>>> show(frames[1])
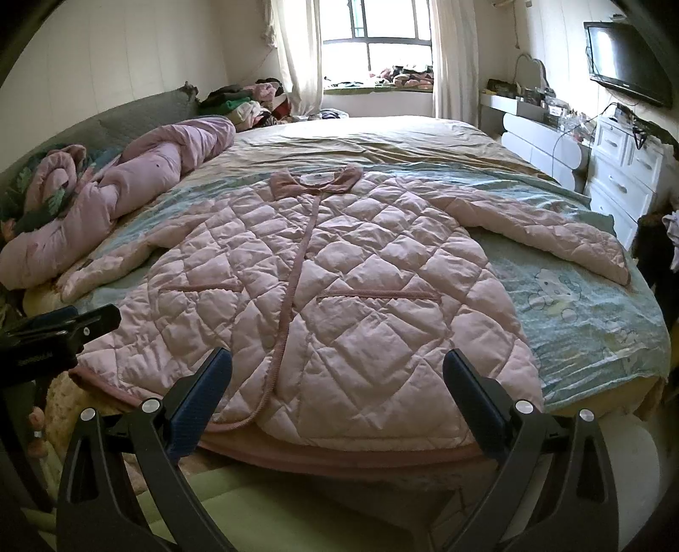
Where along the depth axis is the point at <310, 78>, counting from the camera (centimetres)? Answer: 214.6 cm or so.
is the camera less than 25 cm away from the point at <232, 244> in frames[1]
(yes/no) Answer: No
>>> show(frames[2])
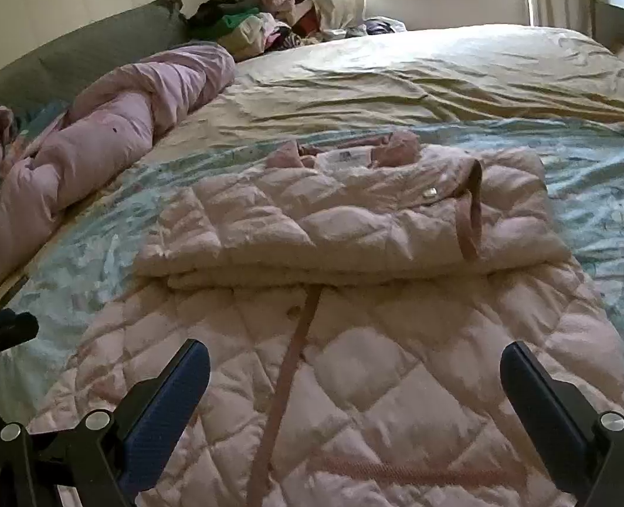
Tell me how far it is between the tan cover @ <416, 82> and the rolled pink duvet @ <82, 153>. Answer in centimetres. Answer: The distance is about 91.9 cm.
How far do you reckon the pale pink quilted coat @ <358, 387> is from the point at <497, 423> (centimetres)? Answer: About 10.4 cm, straight-line.
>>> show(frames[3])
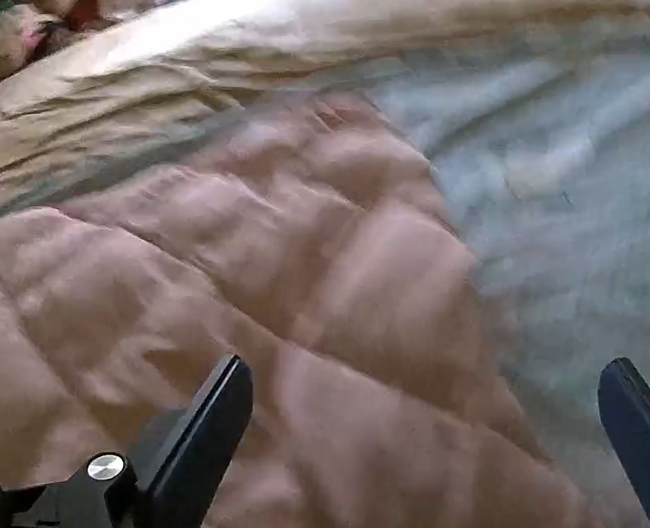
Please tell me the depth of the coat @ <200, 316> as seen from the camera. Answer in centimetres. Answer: The coat @ <200, 316> sits about 18.6 cm away.
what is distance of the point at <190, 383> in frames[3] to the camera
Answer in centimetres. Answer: Somewhere near 16.9 cm.
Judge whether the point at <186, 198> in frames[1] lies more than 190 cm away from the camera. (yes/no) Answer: No
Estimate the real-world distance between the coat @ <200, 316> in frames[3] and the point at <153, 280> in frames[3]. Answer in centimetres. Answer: Somewhere around 3.3 cm.
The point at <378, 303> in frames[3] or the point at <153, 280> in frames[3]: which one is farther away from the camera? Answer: The point at <153, 280> in frames[3] is the farther one.
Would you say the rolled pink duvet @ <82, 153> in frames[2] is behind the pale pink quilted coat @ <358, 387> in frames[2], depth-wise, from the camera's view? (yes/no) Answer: Yes
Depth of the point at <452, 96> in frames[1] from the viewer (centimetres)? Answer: 208.9 cm or so.
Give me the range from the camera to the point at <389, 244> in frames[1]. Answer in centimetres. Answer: Estimated at 36.7 cm.
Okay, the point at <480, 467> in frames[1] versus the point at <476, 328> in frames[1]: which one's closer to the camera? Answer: The point at <480, 467> in frames[1] sits closer.
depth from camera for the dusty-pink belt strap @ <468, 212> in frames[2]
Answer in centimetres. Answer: Looks like 29.1 cm.
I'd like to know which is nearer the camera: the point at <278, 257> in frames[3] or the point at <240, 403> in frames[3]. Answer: That's the point at <240, 403> in frames[3].
